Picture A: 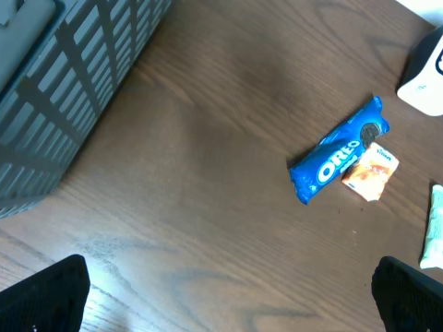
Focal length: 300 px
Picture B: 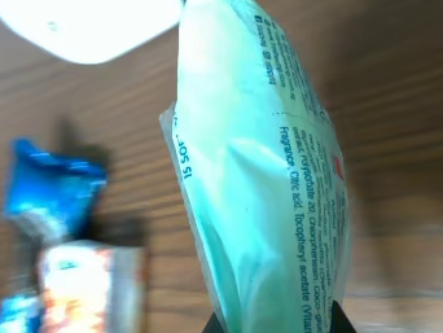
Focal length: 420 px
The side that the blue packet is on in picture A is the right.
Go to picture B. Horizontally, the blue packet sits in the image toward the left.
